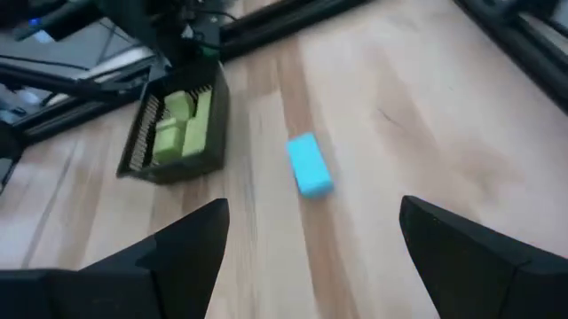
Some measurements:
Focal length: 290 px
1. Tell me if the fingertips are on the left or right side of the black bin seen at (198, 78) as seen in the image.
Right.
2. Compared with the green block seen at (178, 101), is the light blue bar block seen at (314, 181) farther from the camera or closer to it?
Closer.
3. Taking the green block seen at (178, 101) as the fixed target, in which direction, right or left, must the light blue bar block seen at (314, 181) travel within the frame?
Left.
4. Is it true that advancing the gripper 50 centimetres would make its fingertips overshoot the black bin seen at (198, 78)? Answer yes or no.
Yes.
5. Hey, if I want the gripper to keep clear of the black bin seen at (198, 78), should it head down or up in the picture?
Down.
